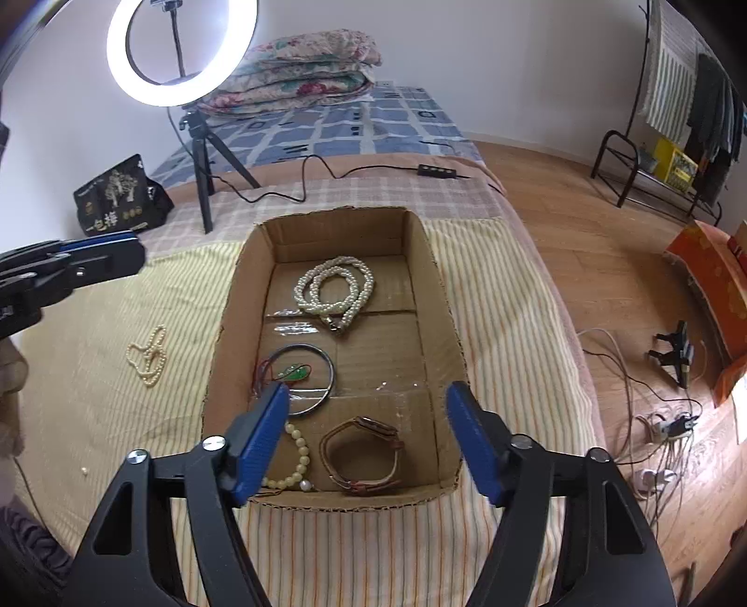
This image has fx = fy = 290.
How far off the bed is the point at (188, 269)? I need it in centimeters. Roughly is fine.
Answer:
0
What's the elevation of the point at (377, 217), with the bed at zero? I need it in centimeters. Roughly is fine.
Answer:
5
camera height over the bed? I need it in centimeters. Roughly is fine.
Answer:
23
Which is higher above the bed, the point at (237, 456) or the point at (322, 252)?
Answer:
point at (237, 456)
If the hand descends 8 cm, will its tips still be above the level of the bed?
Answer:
Yes.
